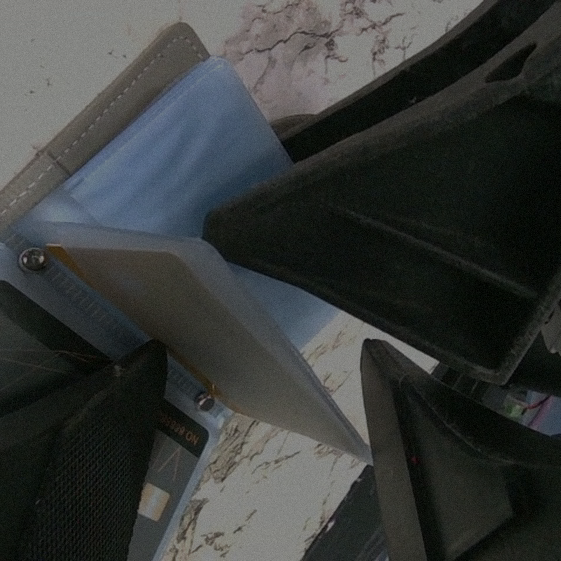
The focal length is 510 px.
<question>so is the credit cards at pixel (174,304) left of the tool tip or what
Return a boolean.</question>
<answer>true</answer>
